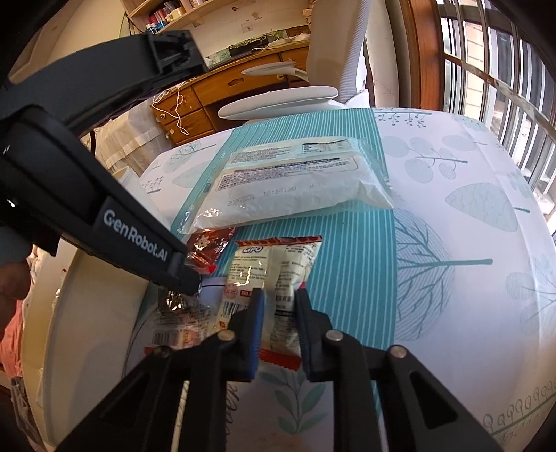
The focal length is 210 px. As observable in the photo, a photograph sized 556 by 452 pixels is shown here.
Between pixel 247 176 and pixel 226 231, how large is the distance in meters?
0.051

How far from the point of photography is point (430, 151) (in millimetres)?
175

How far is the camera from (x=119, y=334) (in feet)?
0.451

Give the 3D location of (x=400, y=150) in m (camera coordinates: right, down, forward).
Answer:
(0.131, -0.096, 0.188)

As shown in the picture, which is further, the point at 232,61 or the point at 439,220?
the point at 232,61

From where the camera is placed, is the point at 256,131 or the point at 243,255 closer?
the point at 243,255

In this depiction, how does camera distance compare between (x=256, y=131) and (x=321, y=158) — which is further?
(x=256, y=131)

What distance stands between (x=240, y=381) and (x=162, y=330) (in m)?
0.123

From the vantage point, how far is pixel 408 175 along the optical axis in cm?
16.7

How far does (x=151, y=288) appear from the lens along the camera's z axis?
6.99 inches

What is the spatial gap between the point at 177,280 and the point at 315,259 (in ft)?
0.310

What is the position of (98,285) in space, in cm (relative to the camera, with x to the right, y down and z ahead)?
(-14.8, 3.8, 12.4)

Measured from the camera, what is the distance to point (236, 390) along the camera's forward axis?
4.41 inches

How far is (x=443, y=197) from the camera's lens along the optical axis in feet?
0.468

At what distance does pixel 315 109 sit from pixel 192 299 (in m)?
0.374

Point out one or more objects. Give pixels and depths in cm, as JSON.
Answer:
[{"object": "Lipo packet", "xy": [278, 274], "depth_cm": 12.9}, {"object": "desk", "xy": [451, 215], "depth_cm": 13.1}]

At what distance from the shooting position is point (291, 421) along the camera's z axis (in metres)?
0.092

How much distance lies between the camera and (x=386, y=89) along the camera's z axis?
1.954ft
